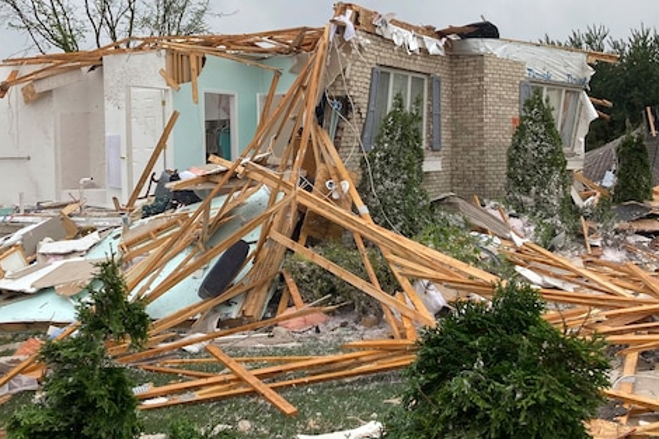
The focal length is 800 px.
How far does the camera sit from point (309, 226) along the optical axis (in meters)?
10.2

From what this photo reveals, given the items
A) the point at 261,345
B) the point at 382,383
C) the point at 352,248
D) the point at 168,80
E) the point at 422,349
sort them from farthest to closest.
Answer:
the point at 168,80 → the point at 352,248 → the point at 261,345 → the point at 382,383 → the point at 422,349

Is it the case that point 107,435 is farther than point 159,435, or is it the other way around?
point 159,435

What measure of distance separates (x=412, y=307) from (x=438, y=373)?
5.70 meters

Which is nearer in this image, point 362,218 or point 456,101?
point 362,218

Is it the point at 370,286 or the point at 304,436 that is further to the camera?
the point at 370,286

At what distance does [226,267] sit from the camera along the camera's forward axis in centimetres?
948

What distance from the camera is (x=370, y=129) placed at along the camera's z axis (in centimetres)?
1297

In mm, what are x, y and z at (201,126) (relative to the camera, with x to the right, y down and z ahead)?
(-2585, -1870, 16069)

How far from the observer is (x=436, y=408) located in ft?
7.10

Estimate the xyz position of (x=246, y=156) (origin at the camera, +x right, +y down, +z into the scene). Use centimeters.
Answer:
(-113, -86, 1082)

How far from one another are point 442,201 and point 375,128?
1801 millimetres

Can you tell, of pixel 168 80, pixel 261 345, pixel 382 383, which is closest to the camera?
pixel 382 383

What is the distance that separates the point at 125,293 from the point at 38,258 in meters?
8.73

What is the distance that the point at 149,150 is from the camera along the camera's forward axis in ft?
50.7

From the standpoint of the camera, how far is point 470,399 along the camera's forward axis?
2093 millimetres

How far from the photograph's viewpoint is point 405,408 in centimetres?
236

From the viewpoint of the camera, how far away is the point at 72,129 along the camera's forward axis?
17.1 meters

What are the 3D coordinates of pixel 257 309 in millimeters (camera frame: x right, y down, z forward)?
(-823, 1020, 9132)

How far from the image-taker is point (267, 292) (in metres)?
9.42

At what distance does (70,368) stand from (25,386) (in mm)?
4885

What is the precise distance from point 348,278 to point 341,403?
7.66 feet

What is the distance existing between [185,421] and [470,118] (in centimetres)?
1287
